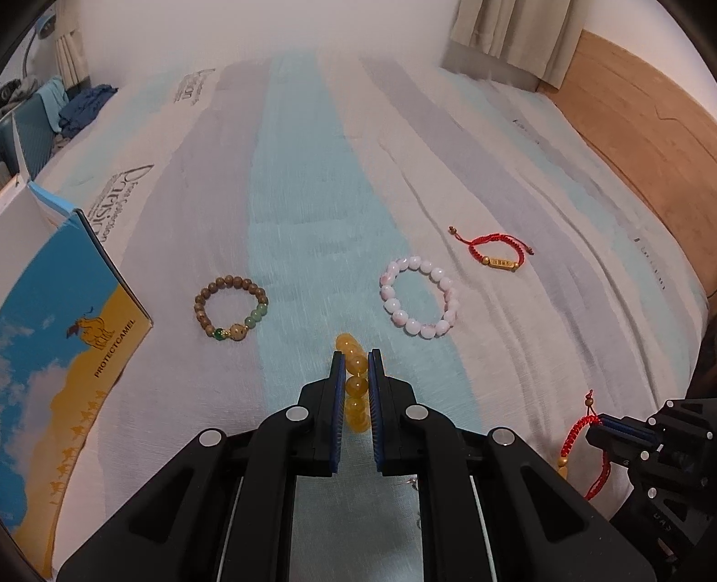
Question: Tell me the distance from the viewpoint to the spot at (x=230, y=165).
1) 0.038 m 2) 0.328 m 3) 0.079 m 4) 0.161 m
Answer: 2

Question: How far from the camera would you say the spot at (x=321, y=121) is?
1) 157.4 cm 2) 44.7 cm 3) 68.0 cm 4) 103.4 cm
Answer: 2

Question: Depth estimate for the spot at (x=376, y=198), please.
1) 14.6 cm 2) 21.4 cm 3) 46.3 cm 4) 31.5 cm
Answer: 4

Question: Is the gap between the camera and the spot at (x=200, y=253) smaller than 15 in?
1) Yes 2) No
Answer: 1

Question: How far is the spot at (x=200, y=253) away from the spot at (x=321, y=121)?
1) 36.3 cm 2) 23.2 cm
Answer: 1

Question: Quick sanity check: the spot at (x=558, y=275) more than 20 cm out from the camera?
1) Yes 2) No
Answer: 1

